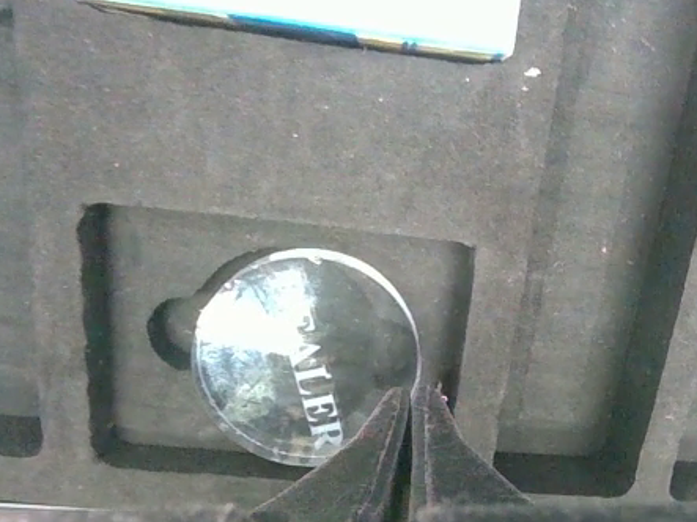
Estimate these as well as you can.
The fingertips would draw level with the black case at (649, 241) after a forward move of 0.05m.
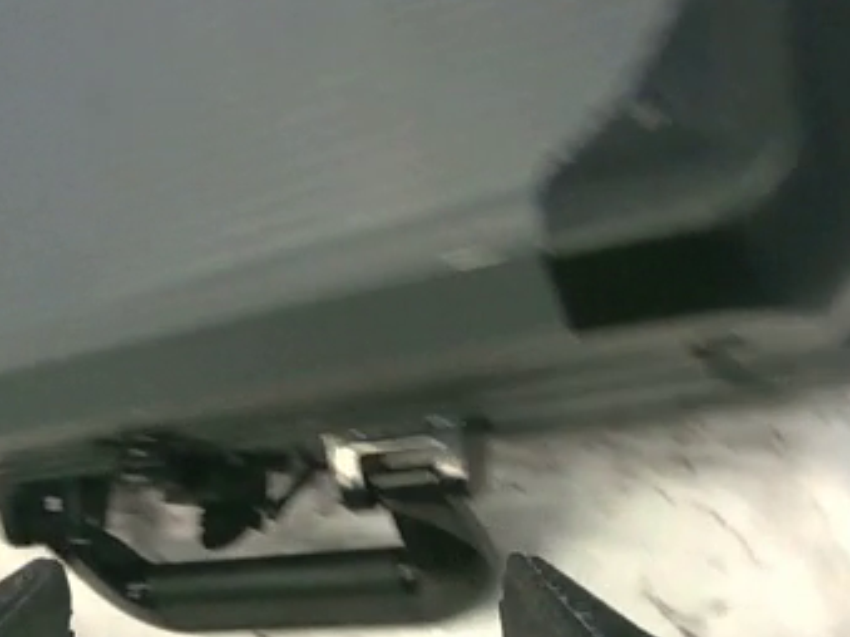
The fingertips would draw level with the case at (206, 174) after a forward move of 0.09m.
